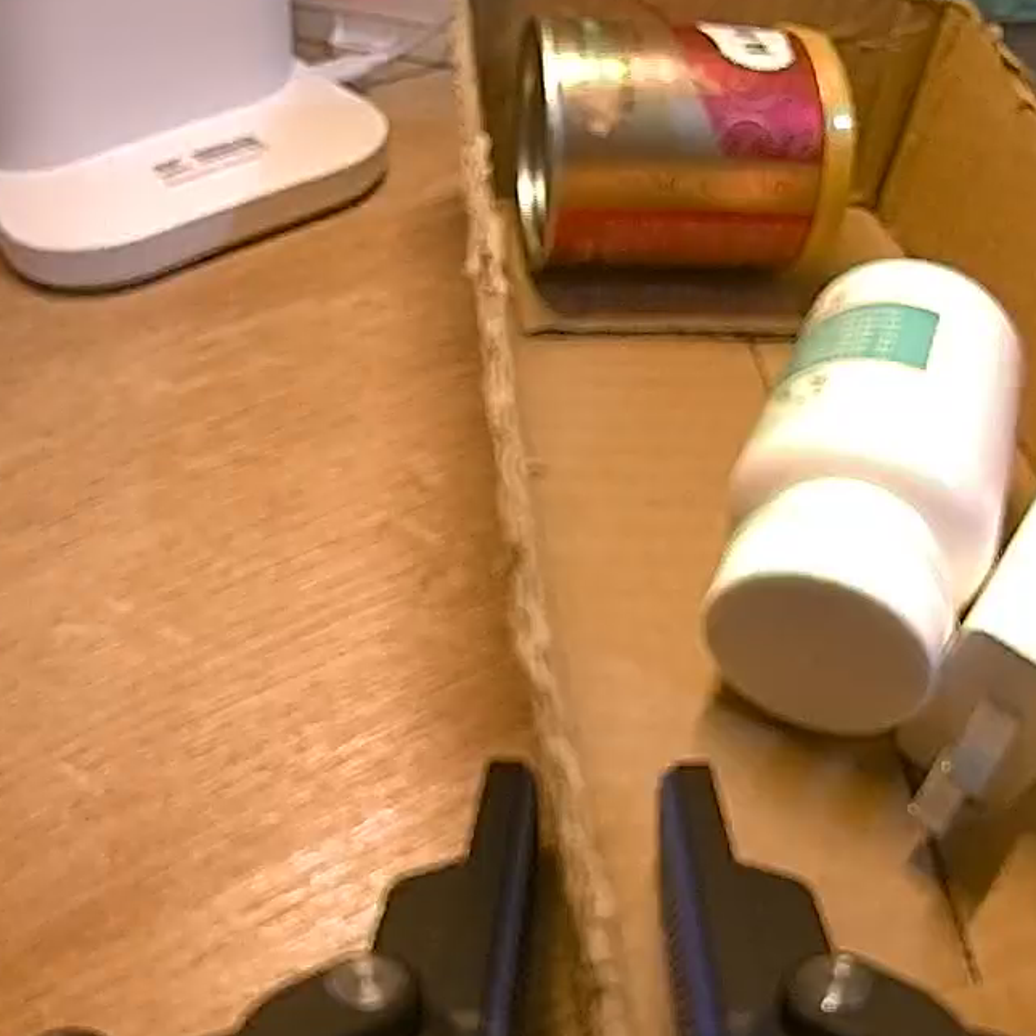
To drag the white charger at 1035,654 toward the centre of the photo, which way should it be pulled, right or left?
a: right b: left
b: left
Would a coin placed midway between the white charger and the white bottle at 874,474 be on the left of the white bottle at 874,474 in the photo?
a: yes b: no
b: no
If the image were rotated by two quarter turns, would the white bottle at 874,474 sit on the right or left?
a: right b: left
b: left
